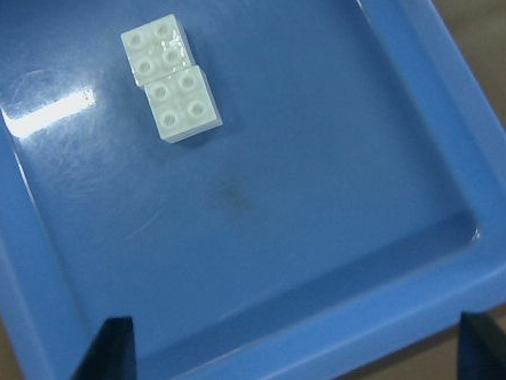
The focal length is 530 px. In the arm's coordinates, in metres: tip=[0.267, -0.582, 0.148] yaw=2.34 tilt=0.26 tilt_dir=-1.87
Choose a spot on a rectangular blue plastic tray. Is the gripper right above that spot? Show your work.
Rectangular blue plastic tray: at (278, 248)
Spot straight below the gripper: (309, 266)
Offset right in the image ~ -0.017 m
Offset up in the image ~ 0.010 m
Image right, in the arm's axes = (cos(yaw), sin(yaw)) = (cos(2.34), sin(2.34)) = (-0.696, 0.718)
Image up, in the arm's axes = (-sin(yaw), cos(yaw)) = (-0.718, -0.696)
Move = offset right * image right + offset up * image up = -0.017 * (-0.696, 0.718) + 0.010 * (-0.718, -0.696) = (0.005, -0.019) m
Target = tip + move = (0.267, -0.582) + (0.005, -0.019) = (0.272, -0.601) m
Distance to move = sqrt(0.005**2 + (-0.019)**2) = 0.01965 m
Lined up (within 0.02 m)? 0.01965 < 0.02, so yes
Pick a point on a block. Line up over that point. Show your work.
Block: at (179, 97)
Spot straight below the gripper: (309, 266)
Offset right in the image ~ -0.070 m
Offset up in the image ~ 0.096 m
Image right, in the arm's axes = (cos(yaw), sin(yaw)) = (cos(2.34), sin(2.34)) = (-0.696, 0.718)
Image up, in the arm's axes = (-sin(yaw), cos(yaw)) = (-0.718, -0.696)
Move = offset right * image right + offset up * image up = -0.070 * (-0.696, 0.718) + 0.096 * (-0.718, -0.696) = (-0.020, -0.117) m
Target = tip + move = (0.267, -0.582) + (-0.020, -0.117) = (0.247, -0.699) m
Distance to move = sqrt((-0.020)**2 + (-0.117)**2) = 0.119 m
Already lined up (within 0.02 m)? 0.119 >= 0.02, so no
